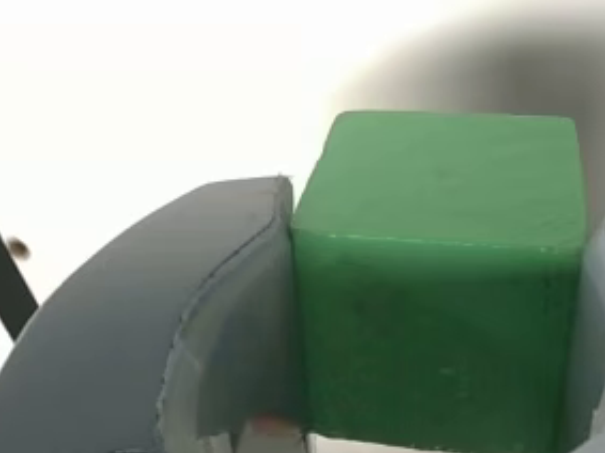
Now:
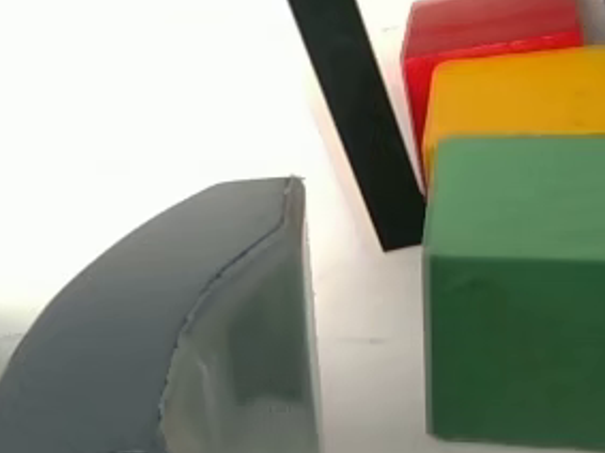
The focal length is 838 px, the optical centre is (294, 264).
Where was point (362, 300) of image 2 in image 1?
out of view
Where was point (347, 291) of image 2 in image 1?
out of view
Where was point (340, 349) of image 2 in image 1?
out of view
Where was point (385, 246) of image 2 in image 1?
out of view
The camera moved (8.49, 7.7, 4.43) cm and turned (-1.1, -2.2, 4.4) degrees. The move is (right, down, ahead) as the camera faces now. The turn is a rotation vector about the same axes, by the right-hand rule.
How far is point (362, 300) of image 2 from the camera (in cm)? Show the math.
Same point in image 1: out of view, so can't triangulate
Estimated depth ≈ 28.3 cm
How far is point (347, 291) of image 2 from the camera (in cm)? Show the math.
Same point in image 1: out of view, so can't triangulate
Estimated depth ≈ 28.2 cm
